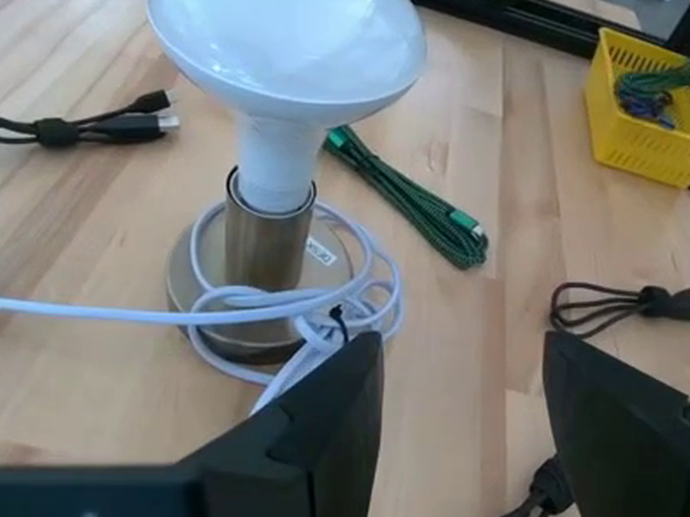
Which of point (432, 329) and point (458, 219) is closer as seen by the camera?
point (432, 329)

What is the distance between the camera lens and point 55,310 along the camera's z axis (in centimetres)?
26.6

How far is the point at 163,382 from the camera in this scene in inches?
10.88

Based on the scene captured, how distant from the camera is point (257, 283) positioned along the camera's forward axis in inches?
11.19

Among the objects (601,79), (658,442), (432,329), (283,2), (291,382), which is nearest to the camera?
(658,442)

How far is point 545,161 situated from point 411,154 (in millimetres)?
120

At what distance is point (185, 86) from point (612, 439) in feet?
1.36

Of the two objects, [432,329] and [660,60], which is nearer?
[432,329]

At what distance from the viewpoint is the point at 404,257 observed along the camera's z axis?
0.35 meters

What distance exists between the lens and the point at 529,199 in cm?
41.4

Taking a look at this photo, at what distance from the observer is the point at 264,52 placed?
0.18 metres

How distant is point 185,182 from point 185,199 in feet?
0.05

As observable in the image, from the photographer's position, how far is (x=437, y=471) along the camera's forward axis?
0.27 m

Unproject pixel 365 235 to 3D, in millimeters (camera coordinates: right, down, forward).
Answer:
(14, -15, 354)

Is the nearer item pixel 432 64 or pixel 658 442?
pixel 658 442

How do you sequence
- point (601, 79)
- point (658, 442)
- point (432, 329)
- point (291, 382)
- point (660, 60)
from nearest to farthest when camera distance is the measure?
point (658, 442), point (291, 382), point (432, 329), point (601, 79), point (660, 60)

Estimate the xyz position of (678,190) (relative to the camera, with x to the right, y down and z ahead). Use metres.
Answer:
(0.297, -0.061, 0.458)

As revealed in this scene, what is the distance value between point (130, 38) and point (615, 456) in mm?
474

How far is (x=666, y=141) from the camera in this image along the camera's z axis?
0.42m

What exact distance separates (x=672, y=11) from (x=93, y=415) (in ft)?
12.40

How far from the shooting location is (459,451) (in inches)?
10.84

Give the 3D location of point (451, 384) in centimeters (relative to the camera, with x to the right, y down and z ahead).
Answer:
(5.9, 6.9, 29.9)

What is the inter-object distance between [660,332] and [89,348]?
0.34 m
